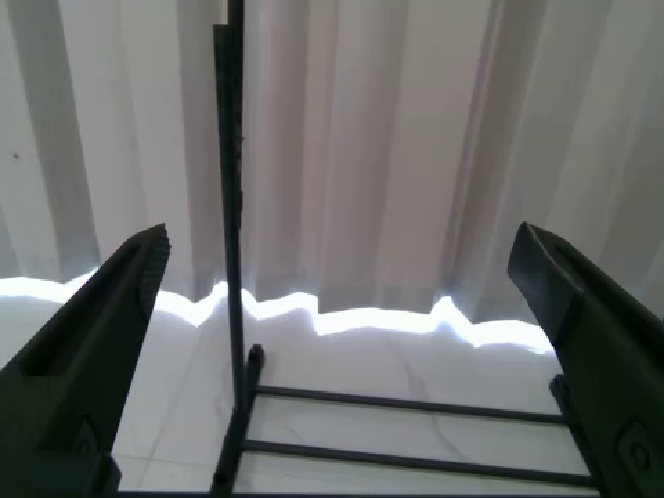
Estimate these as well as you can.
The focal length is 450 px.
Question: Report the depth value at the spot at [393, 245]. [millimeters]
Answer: approx. 1183 millimeters

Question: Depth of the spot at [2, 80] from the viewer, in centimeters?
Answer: approx. 96.7 centimeters

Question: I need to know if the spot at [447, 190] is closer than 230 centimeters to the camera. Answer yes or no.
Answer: yes

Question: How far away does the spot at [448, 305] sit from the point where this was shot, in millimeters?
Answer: approx. 1274 millimeters

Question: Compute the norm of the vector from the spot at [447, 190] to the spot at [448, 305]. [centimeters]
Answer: approx. 34.5 centimeters

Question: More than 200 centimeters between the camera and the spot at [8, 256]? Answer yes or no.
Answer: no

